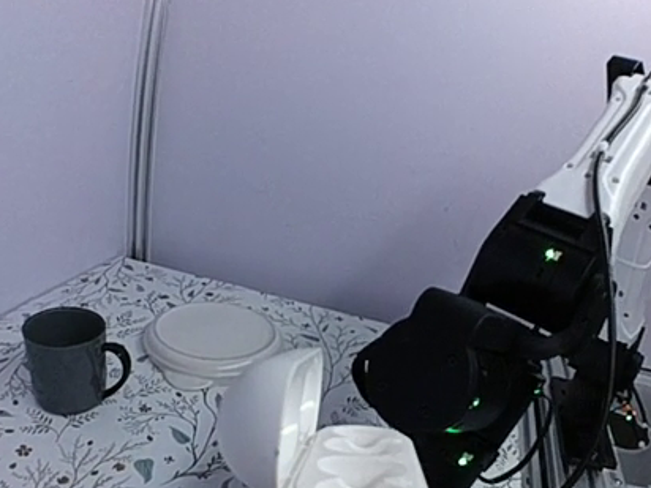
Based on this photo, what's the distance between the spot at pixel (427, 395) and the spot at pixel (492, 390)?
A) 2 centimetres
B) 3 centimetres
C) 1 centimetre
B
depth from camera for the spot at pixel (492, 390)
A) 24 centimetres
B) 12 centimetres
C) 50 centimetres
A
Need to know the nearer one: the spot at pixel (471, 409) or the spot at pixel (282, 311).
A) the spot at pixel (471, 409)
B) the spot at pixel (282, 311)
A
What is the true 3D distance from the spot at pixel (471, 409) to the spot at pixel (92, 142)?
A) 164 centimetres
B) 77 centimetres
B
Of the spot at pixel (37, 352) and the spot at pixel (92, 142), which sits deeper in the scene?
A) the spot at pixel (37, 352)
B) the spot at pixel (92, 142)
B
